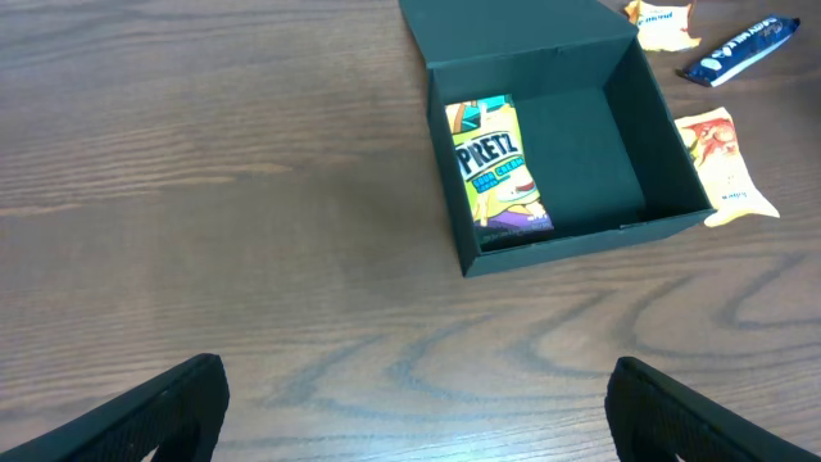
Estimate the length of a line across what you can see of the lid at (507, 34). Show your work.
True span ≈ 20.8 cm
Edge pixels: (413, 34), (635, 34)
Span in pixels = 635 - 413 = 222 px
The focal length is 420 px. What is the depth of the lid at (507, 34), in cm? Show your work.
Distance = focal length * true span / span in pixels = 420 * 20.8 / 222 = 39.4 cm
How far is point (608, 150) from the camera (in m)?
0.431
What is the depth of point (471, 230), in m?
0.328
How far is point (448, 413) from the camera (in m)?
0.360
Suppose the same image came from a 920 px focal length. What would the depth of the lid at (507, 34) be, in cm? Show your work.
Distance = focal length * true span / span in pixels = 920 * 20.8 / 222 = 86.2 cm
